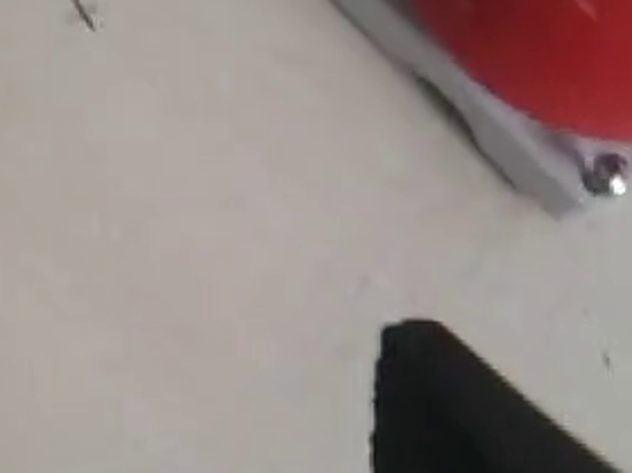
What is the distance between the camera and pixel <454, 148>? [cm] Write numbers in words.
twenty-seven centimetres
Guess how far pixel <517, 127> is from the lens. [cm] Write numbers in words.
twenty-five centimetres
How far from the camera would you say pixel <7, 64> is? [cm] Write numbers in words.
twenty-six centimetres
